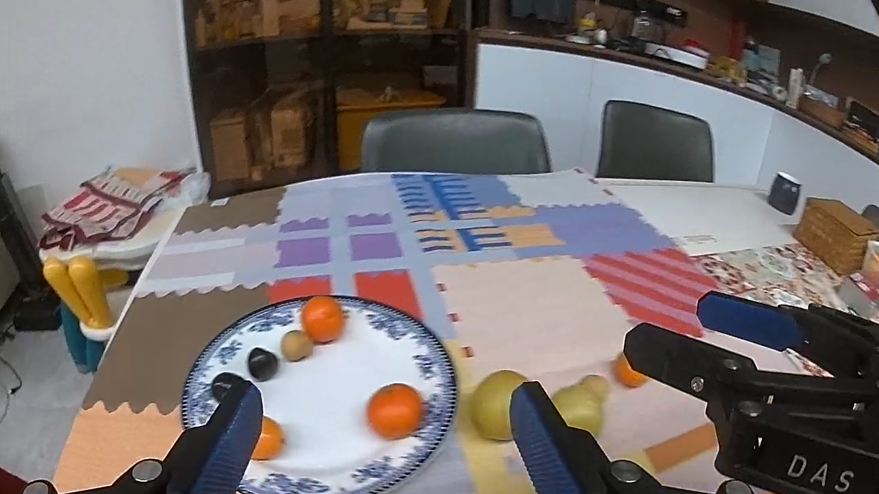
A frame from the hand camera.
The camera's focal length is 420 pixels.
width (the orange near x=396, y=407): 3.9 cm
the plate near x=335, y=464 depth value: 26.9 cm
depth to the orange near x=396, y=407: 27.4 cm
